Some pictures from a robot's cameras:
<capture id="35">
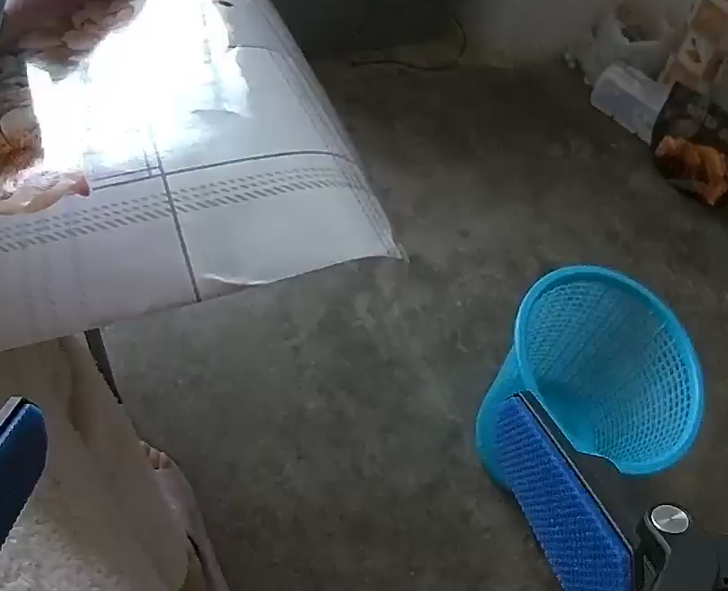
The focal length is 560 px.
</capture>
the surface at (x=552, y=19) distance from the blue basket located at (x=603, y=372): 1012 millimeters.
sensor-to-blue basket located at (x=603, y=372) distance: 690 millimeters.
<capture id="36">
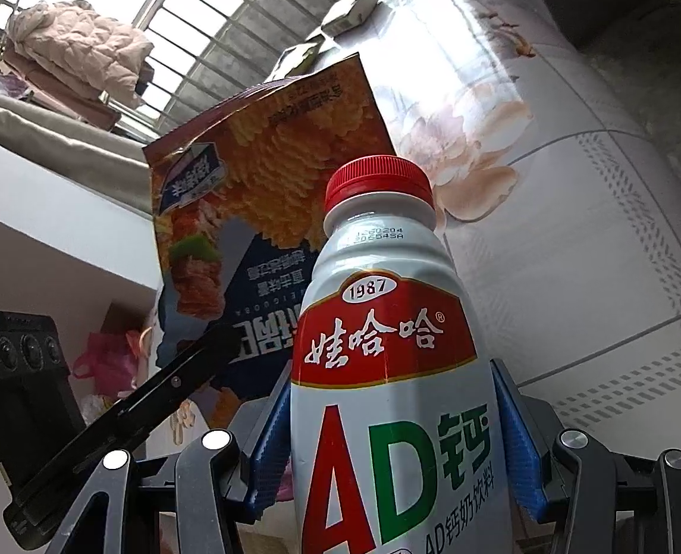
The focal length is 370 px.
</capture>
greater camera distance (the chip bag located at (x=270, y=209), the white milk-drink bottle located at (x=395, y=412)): The chip bag.
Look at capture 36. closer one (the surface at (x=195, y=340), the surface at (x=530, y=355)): The surface at (x=530, y=355).
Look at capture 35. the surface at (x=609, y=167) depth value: 1128 millimeters.
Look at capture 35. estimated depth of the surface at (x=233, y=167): 234 millimeters.
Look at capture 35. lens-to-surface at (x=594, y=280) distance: 631 millimeters.
